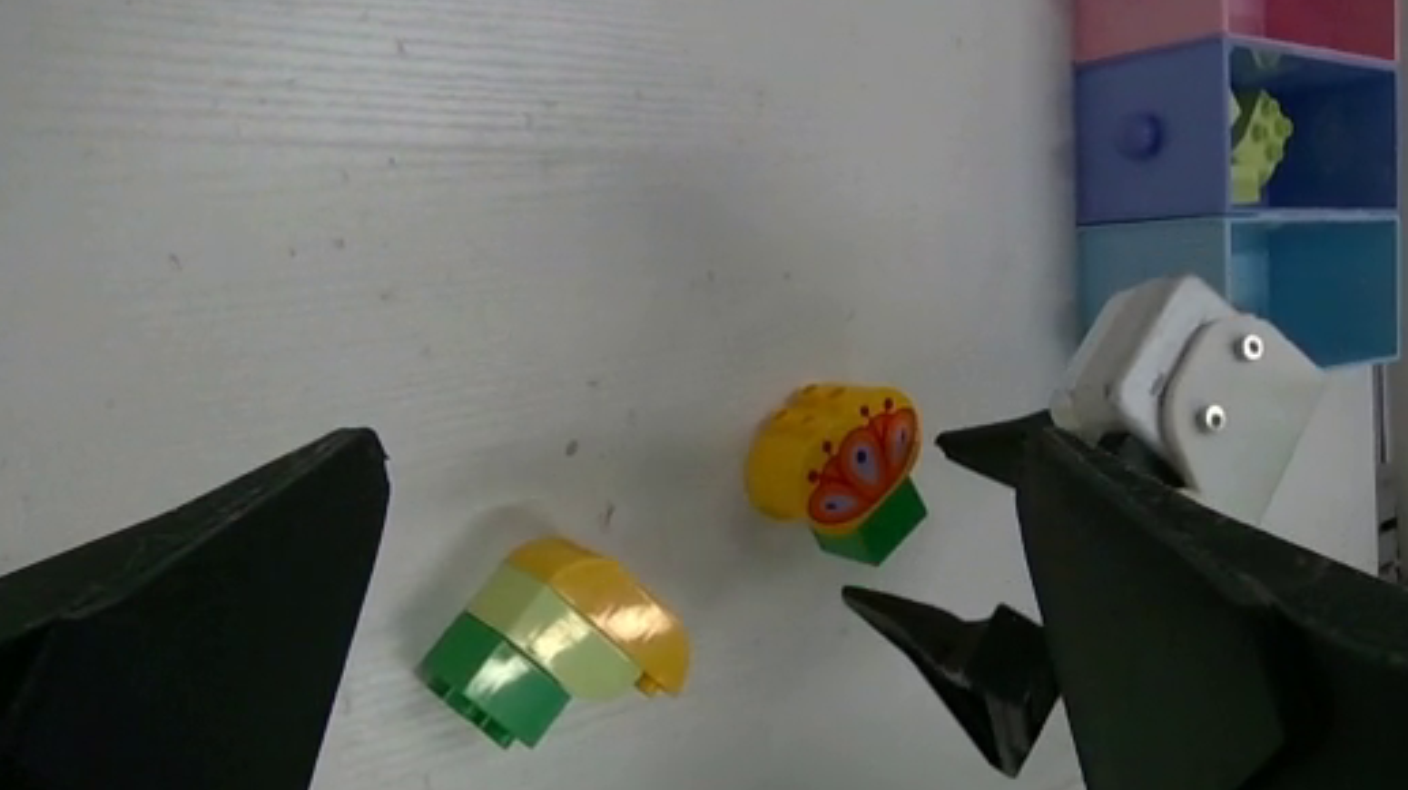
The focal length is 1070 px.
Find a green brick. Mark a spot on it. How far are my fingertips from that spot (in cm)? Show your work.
Where the fingertips would meet: at (693, 453), depth ≈ 14.9 cm
Green brick: at (469, 668), depth ≈ 30.8 cm
Ahead = object depth - fingertip depth = 30.8 - 14.9 = 15.9 cm
Right of the fingertips ≈ -7.1 cm
Down from the fingertips ≈ 8.0 cm
Total distance = sqrt(ahead^2 + right^2 + down^2) = sqrt(15.9^2 + (-7.1)^2 + 8.0^2) = 19.2 cm
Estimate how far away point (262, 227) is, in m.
0.297
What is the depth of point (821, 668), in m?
0.419
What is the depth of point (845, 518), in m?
0.383
